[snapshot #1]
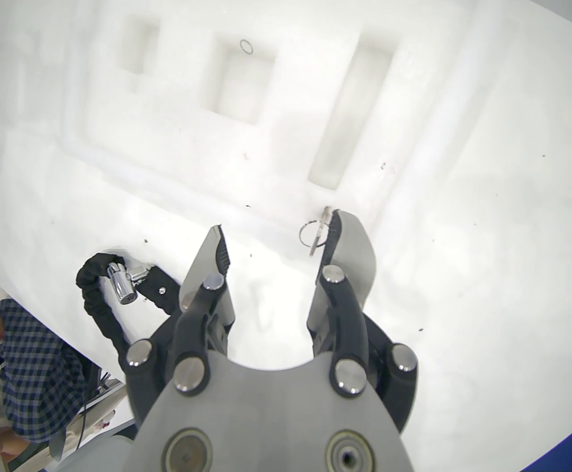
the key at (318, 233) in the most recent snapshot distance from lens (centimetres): 16.4
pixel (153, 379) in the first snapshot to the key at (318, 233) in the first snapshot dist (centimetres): 12.9
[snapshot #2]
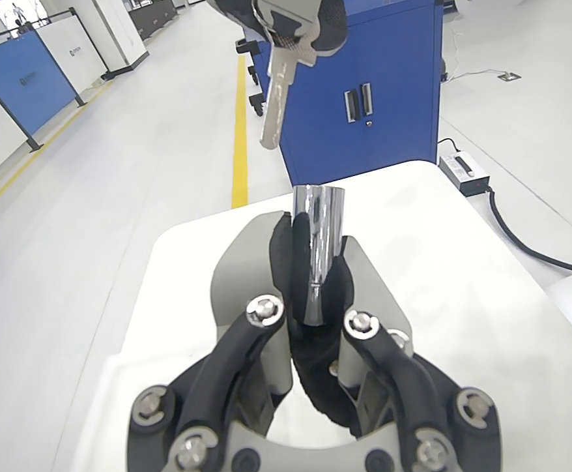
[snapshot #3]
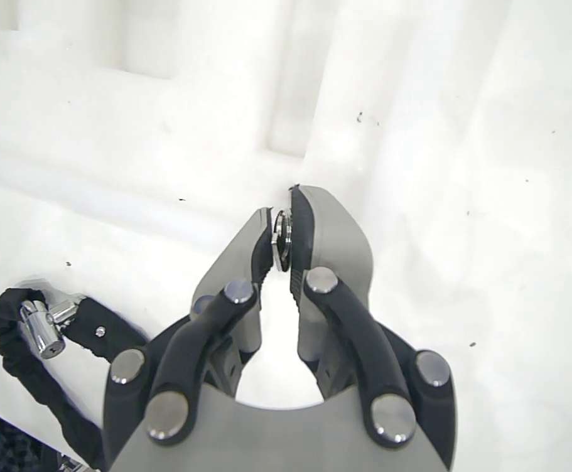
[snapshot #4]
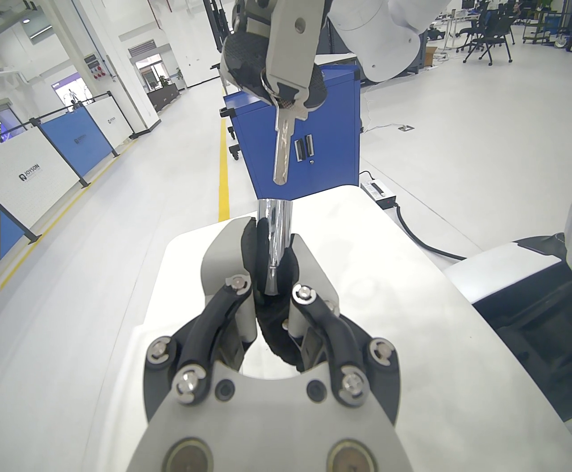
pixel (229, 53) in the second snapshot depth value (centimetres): 458.1
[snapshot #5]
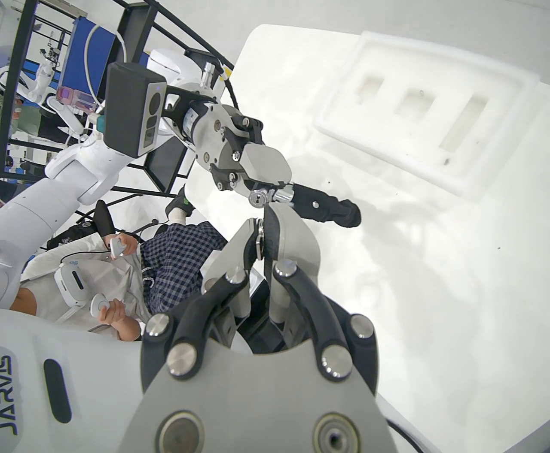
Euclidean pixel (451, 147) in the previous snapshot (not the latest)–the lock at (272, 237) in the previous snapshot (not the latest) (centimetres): 240.1
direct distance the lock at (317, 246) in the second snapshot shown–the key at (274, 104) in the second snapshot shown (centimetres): 6.0
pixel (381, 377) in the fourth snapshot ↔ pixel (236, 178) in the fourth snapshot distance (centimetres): 232.9
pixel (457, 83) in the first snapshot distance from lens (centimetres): 12.4
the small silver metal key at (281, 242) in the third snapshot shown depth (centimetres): 11.7
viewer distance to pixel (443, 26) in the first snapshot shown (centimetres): 11.4
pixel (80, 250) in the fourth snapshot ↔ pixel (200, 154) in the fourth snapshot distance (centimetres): 194.6
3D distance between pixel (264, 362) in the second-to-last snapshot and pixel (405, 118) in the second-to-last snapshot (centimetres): 308.1
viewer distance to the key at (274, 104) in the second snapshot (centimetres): 12.5
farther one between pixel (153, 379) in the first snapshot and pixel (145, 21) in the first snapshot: pixel (145, 21) in the first snapshot
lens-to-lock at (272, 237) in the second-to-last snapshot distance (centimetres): 11.2
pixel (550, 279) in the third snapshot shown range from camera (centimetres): 16.5
